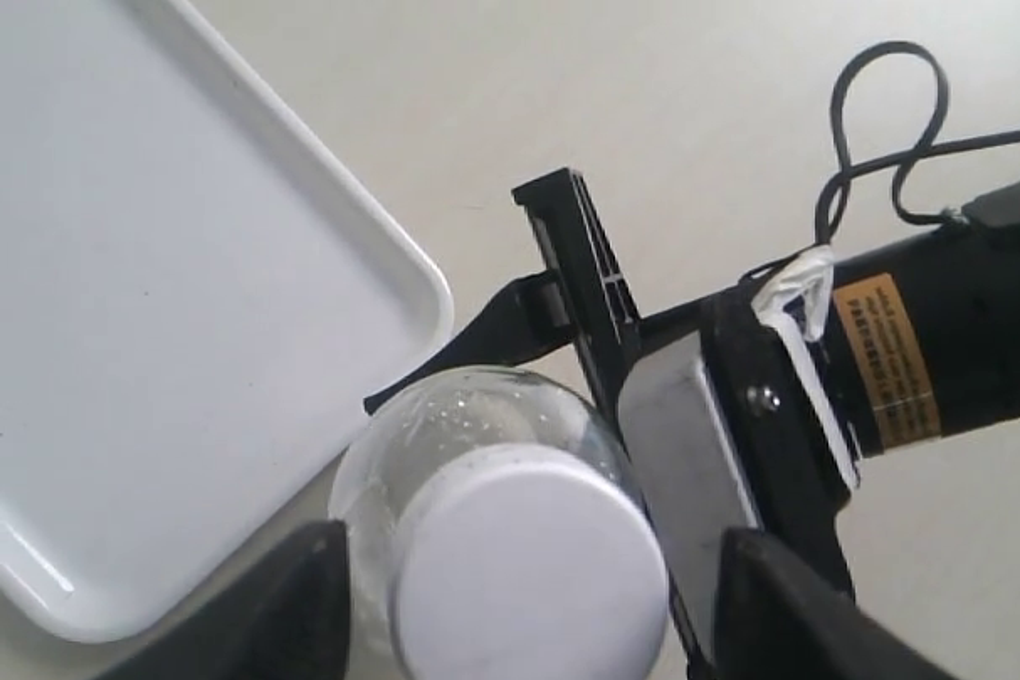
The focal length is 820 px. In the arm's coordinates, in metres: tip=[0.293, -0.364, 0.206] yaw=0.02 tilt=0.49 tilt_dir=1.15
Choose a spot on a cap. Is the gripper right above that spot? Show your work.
Cap: pixel (528, 596)
Where the gripper would land: (545, 586)
Error right in the image ≈ -0.003 m
Error up in the image ≈ -0.001 m
Image right, in the arm's axes = (cos(yaw), sin(yaw)) = (cos(0.02), sin(0.02)) = (1.000, 0.020)
Image up, in the arm's axes = (-sin(yaw), cos(yaw)) = (-0.020, 1.000)
Move = error right × image right + error up × image up = -0.003 × (1.000, 0.020) + (-0.001) × (-0.020, 1.000) = (-0.003, -0.001) m
Goal = tip + move = (0.293, -0.364) + (-0.003, -0.001) = (0.290, -0.365) m
Distance to move = √((-0.003)² + (-0.001)²) = 0.003 m
Lined up (within 0.02 m)? 0.003 < 0.02, so yes
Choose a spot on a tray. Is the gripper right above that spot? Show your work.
Tray: pixel (168, 304)
Where the gripper would land: (545, 586)
Error right in the image ≈ -0.097 m
Error up in the image ≈ 0.073 m
Image right, in the arm's axes = (cos(yaw), sin(yaw)) = (cos(0.02), sin(0.02)) = (1.000, 0.020)
Image up, in the arm's axes = (-sin(yaw), cos(yaw)) = (-0.020, 1.000)
Move = error right × image right + error up × image up = -0.097 × (1.000, 0.020) + 0.073 × (-0.020, 1.000) = (-0.098, 0.071) m
Goal = tip + move = (0.293, -0.364) + (-0.098, 0.071) = (0.195, -0.293) m
Distance to move = √((-0.098)² + 0.071²) = 0.121 m
Lined up (within 0.02 m)? 0.121 ≥ 0.02, so no
